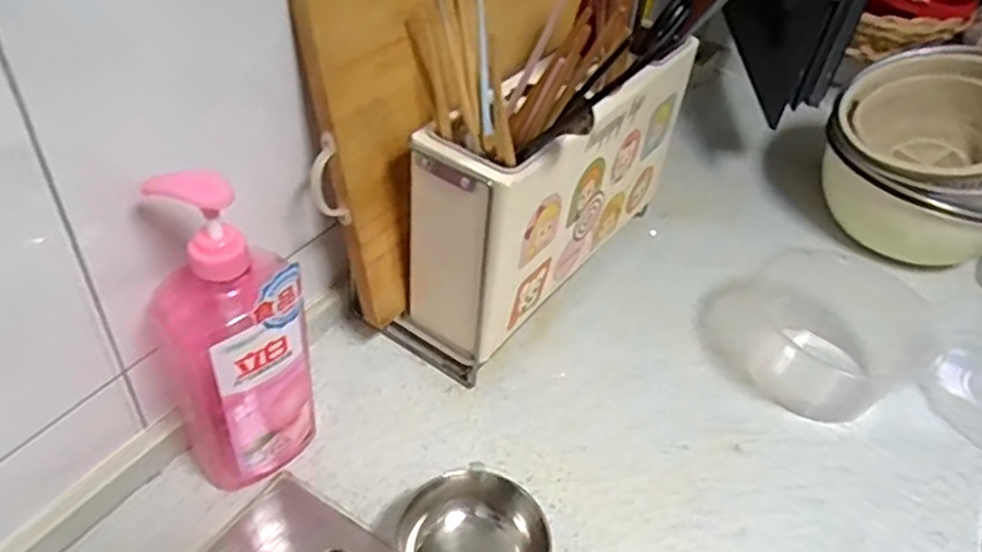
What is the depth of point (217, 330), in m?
0.48
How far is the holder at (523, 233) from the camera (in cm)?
70.9
